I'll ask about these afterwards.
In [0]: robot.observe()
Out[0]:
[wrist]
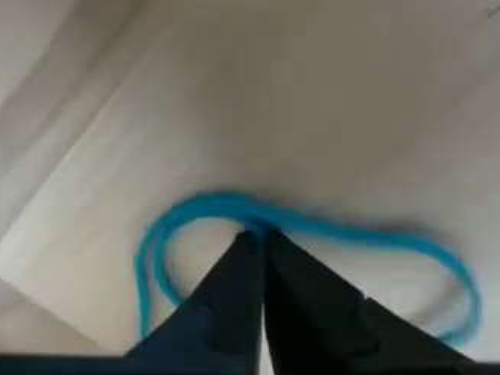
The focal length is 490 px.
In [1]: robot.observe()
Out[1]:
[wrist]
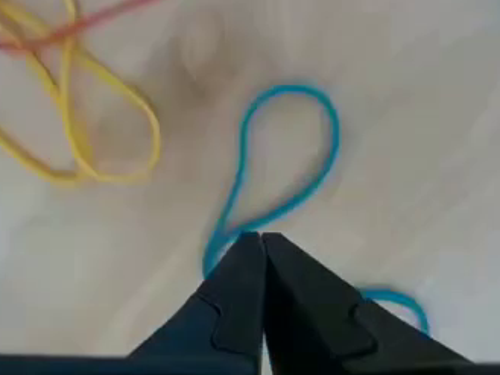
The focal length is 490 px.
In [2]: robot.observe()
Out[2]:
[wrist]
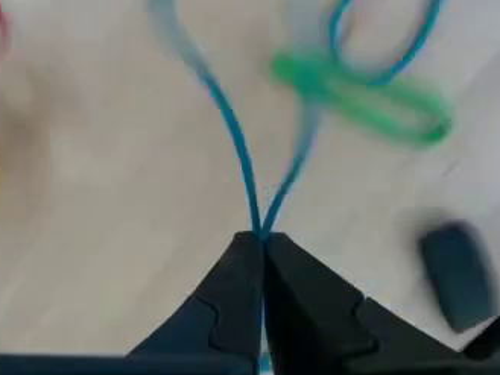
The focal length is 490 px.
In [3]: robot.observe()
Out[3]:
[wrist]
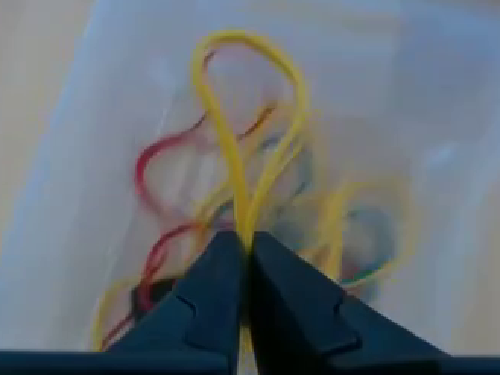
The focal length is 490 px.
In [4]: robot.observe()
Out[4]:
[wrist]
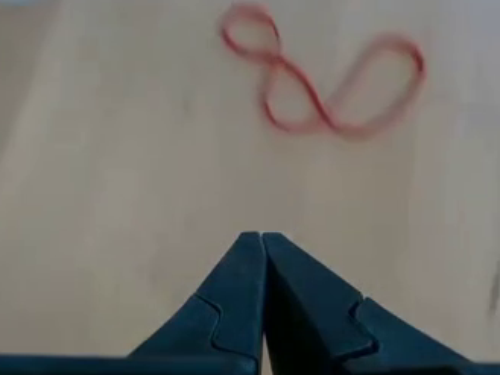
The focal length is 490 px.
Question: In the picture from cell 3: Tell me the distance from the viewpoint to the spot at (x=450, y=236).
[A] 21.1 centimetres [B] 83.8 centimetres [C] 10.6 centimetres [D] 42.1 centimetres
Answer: [A] 21.1 centimetres

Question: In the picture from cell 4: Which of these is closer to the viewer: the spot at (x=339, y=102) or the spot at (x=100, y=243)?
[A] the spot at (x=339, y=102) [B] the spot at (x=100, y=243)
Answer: [B] the spot at (x=100, y=243)

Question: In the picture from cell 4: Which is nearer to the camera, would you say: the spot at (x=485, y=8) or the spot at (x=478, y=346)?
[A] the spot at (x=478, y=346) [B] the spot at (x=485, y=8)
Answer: [A] the spot at (x=478, y=346)

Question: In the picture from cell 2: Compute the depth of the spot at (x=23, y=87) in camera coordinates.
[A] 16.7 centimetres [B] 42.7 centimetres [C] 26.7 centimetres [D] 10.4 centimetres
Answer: [A] 16.7 centimetres

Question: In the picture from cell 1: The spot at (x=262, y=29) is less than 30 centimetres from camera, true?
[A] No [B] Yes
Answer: [B] Yes

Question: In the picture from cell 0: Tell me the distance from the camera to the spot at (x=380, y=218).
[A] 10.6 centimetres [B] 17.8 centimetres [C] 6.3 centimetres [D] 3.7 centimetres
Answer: [A] 10.6 centimetres

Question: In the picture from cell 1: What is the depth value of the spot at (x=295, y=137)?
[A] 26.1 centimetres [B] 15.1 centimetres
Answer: [B] 15.1 centimetres

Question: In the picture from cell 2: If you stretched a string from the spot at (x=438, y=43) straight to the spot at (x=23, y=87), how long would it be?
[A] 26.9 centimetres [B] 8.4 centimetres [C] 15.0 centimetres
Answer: [C] 15.0 centimetres

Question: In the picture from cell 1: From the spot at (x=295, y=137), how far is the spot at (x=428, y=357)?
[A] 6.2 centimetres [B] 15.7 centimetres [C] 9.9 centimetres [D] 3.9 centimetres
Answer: [C] 9.9 centimetres

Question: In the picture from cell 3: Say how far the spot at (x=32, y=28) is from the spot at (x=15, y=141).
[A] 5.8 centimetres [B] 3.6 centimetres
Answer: [A] 5.8 centimetres

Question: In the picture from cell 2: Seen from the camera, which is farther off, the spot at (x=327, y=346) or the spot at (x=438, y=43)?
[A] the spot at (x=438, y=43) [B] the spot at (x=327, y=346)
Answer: [A] the spot at (x=438, y=43)

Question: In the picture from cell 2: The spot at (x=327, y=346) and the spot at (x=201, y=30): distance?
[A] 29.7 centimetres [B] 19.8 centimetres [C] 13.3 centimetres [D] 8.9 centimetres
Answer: [C] 13.3 centimetres

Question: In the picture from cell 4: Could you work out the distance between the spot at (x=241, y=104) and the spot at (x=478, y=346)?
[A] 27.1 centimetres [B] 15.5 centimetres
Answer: [B] 15.5 centimetres

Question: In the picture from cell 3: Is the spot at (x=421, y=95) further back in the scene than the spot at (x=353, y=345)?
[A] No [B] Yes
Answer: [B] Yes

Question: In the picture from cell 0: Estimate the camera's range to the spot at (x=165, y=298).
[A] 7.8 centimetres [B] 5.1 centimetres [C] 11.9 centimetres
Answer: [C] 11.9 centimetres

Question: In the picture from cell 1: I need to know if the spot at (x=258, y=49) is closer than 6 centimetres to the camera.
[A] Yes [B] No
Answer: [B] No

